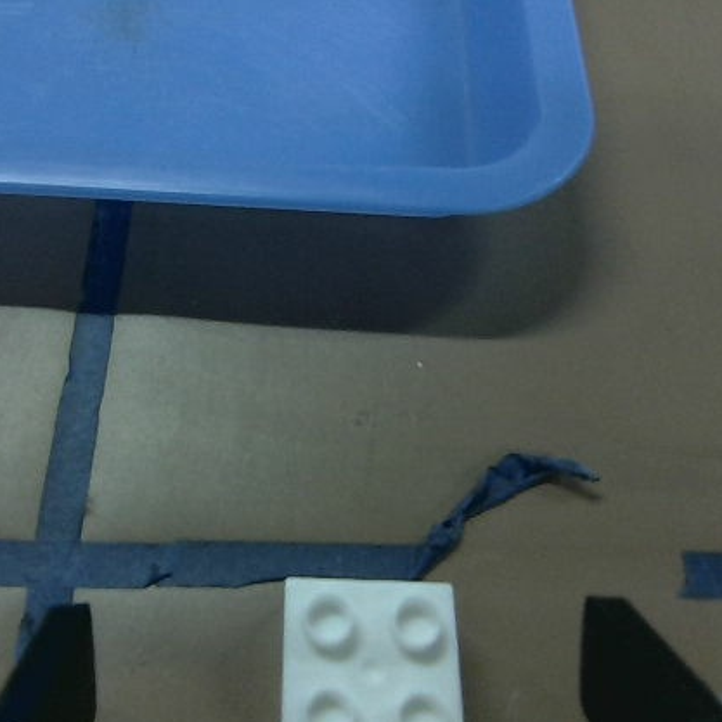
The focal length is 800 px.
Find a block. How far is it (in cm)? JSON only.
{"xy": [367, 646], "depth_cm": 14.6}
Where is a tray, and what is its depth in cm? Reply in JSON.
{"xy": [341, 63], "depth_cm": 25.9}
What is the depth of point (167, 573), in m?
0.174
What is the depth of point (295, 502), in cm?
18.2
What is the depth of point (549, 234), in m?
0.223
